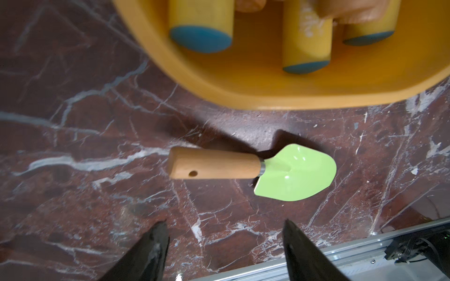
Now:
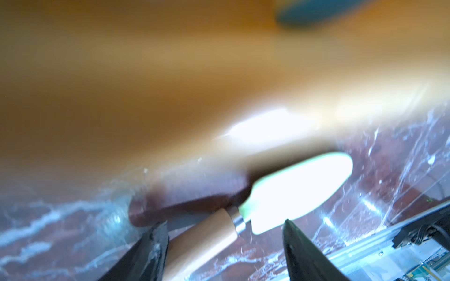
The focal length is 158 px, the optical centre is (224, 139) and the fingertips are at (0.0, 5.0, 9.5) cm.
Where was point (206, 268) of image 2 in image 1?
[219, 229]
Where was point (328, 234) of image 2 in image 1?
[322, 224]
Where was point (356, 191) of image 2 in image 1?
[346, 186]
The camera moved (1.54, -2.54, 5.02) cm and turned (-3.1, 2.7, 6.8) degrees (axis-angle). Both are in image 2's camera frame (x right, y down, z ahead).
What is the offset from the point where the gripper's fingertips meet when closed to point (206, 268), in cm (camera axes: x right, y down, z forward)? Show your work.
Same point in image 1: (219, 229)
Lens distortion: small
Corrected for the turn = (219, 229) rotated by (3.1, -2.7, -6.8) degrees = (222, 218)
Disparity in y = 218 - 268 = -50 px
Pixels from centre = 218 - 139 = 79 px
Depth = (focal length × move down - pixels from centre × move ahead) / disparity = (158 × (-2.54) - 79 × 5.02) / (-50) = (-401.32 - 396.58) / (-50) = -797.9 / (-50) = 16.0 cm
Right of the camera ≈ -1.8 cm
Down from the camera ≈ 12.3 cm
Offset = (right, down, depth) - fingertips = (-1.8, 12.3, 16.0) - (0.0, 5.0, 9.5) = (-1.8, 7.3, 6.5) cm
Between the fingers? no
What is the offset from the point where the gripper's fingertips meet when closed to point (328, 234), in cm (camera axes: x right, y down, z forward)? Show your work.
Same point in image 1: (322, 224)
Lens distortion: small
Corrected for the turn = (322, 224) rotated by (3.1, -2.7, -6.8) degrees = (318, 200)
Disparity in y = 200 - 234 = -34 px
Pixels from centre = 200 - 139 = 61 px
Depth = (focal length × move down - pixels from centre × move ahead) / disparity = (158 × (-2.54) - 61 × 5.02) / (-34) = (-401.32 - 306.22) / (-34) = -707.54 / (-34) = 20.8 cm
Right of the camera ≈ 13.8 cm
Down from the camera ≈ 11.7 cm
Offset = (right, down, depth) - fingertips = (13.8, 11.7, 20.8) - (0.0, 5.0, 9.5) = (13.8, 6.7, 11.3) cm
Between the fingers? no
